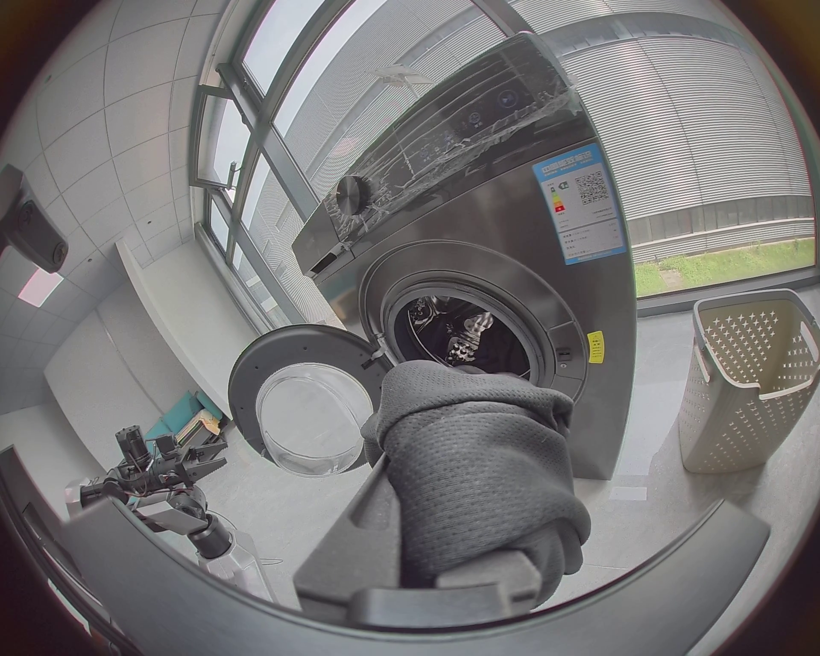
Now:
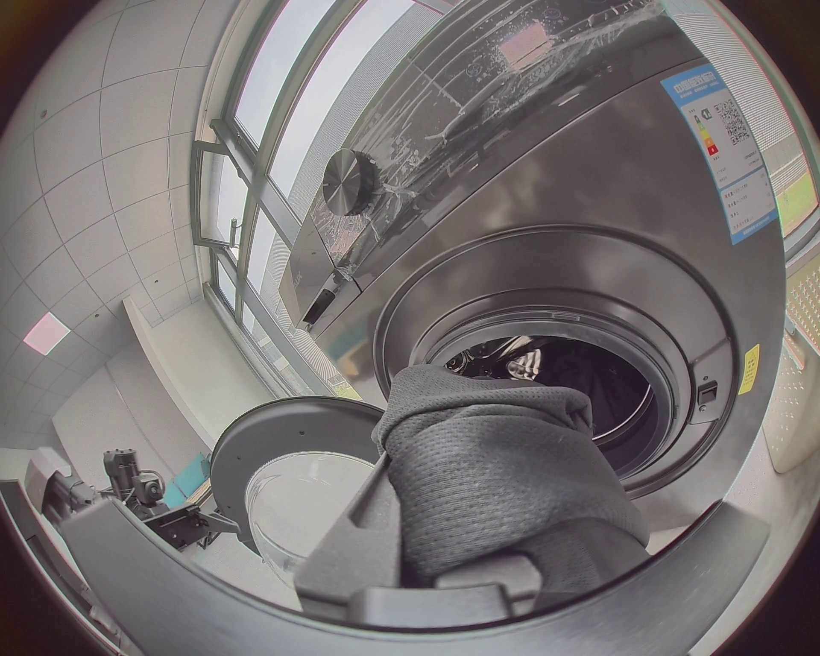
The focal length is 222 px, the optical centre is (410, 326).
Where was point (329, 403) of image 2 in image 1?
[325, 330]
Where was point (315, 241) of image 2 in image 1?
[327, 221]
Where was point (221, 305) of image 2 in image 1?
[212, 245]
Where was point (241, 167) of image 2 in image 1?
[245, 113]
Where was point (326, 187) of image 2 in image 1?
[338, 195]
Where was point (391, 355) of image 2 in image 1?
[370, 297]
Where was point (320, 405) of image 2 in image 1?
[319, 330]
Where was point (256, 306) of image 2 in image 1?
[248, 246]
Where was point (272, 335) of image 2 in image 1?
[262, 275]
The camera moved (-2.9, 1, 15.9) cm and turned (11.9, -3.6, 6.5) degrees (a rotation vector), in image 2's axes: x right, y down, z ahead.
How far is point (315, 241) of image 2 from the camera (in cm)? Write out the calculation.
Same point in image 1: (327, 221)
Lens distortion: too large to triangulate
Estimated depth ≈ 24.2 cm
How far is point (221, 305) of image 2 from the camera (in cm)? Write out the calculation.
Same point in image 1: (212, 245)
Lens distortion: too large to triangulate
Estimated depth ≈ 305.2 cm
